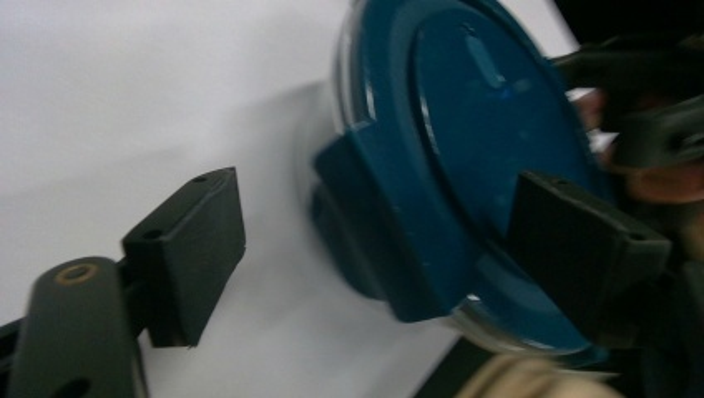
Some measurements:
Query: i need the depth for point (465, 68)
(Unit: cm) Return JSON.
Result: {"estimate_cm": 13.1}
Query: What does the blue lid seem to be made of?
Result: Shiny hard plastic
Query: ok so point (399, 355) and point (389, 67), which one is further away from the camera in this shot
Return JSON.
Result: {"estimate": "point (399, 355)"}
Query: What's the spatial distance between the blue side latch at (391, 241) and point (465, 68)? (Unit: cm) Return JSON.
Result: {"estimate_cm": 7.1}
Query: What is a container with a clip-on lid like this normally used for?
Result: It is normally used for storing things such as food and keeping them sealed.
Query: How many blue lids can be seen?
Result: There is one blue lid.
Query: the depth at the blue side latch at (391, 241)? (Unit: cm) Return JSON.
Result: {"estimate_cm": 11.0}
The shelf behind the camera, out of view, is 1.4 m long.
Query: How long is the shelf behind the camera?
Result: The shelf is 1.4 m long.
